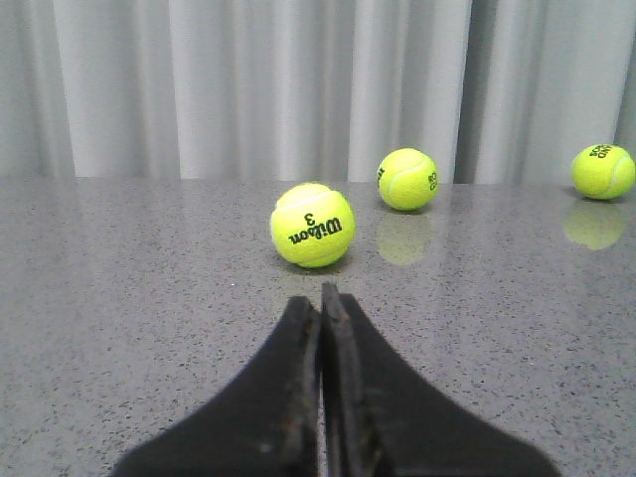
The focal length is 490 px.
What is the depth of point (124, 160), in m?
0.680
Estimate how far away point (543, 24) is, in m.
0.620
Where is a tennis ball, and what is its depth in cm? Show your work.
Location: (312, 223)
Endpoints: (293, 263), (330, 189)
Apparent size = √((330 - 293)² + (263 - 189)²) = 83 px
Real size ≈ 6.4 cm
Depth = focal length × real size / apparent size = 490 × 6.4 / 83 = 37.8 cm
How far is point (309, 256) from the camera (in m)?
0.372
